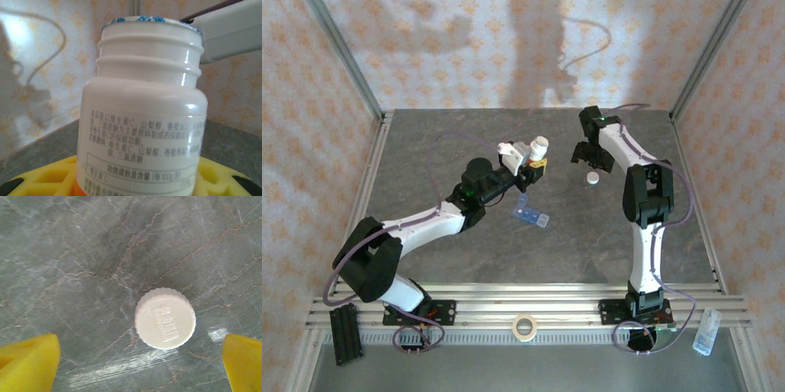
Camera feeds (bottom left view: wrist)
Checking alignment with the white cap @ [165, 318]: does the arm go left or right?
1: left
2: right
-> 2
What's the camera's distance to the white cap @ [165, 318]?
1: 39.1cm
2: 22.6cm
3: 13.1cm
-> 3
